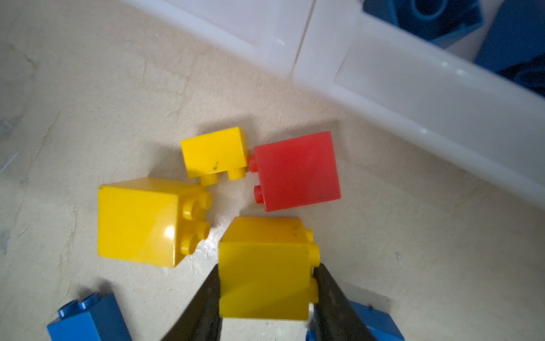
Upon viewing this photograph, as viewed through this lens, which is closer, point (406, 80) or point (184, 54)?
point (406, 80)

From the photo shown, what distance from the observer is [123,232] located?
8.7 cm

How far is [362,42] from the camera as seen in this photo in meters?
0.06

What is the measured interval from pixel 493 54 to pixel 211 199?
0.490 ft

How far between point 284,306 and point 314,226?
0.04 m

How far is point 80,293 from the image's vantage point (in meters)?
0.13

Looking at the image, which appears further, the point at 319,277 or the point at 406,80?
the point at 319,277

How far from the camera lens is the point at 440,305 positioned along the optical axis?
108 mm

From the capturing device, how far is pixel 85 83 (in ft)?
0.38

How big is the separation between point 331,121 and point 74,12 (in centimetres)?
16.3

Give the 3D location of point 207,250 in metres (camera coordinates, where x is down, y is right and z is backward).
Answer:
(0.048, -0.038, -0.118)

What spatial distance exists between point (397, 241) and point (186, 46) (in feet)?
0.52

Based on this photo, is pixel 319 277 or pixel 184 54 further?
pixel 184 54

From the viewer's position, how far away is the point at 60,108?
120mm

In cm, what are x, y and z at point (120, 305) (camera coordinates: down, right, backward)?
(8.5, -9.8, -12.7)

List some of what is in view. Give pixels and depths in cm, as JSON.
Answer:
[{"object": "yellow lego", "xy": [265, 259], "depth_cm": 7.9}, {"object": "red lego", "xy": [296, 171], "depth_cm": 9.5}]

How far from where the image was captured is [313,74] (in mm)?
71

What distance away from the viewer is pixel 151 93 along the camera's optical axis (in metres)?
0.11
